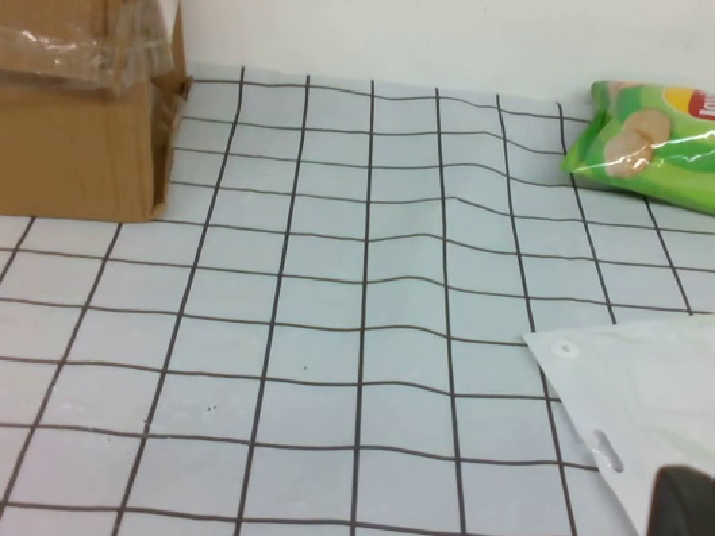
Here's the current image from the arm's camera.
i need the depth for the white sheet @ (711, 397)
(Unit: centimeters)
Approximately 39.9 cm.
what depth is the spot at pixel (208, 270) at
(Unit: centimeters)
Close to 41.6 cm.
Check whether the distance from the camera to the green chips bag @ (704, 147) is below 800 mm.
yes
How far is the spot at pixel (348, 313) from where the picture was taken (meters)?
0.407 m from the camera.
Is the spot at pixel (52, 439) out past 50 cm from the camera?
no
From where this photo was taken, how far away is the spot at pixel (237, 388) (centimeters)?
Looks like 36.2 cm.
